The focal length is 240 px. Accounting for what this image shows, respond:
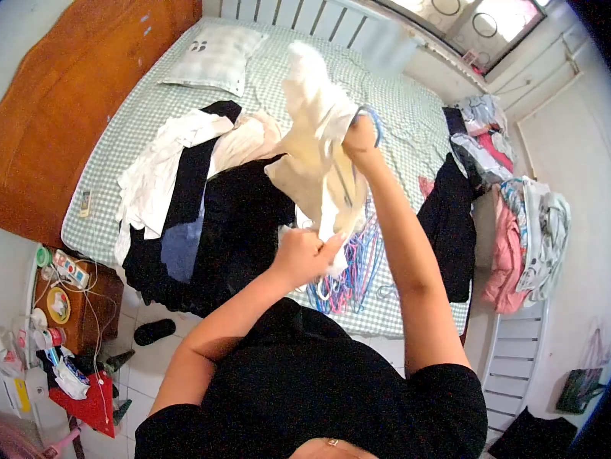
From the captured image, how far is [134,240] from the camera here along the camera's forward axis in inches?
27.10

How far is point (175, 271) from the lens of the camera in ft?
2.281

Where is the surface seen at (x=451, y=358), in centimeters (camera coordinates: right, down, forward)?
(18.8, 15.9, 22.1)

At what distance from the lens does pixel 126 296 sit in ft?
3.210

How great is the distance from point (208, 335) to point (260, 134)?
76.1 cm

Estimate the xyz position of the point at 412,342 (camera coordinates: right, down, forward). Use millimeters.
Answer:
(165, 168, 301)

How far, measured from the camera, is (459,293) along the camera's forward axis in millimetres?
1065

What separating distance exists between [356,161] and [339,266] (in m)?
0.500

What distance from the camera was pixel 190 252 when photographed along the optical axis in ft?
2.306

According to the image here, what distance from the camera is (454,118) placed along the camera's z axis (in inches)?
54.88

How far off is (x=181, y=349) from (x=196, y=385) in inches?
4.47

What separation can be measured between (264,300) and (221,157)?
1.958 ft

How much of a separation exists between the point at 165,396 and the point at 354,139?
448mm

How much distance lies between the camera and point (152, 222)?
0.686m

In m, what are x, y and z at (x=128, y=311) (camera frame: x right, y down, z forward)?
(-0.947, 0.456, 0.956)

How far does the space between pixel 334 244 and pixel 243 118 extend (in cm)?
81.6

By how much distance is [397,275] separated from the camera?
357 millimetres

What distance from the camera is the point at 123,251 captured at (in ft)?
2.204
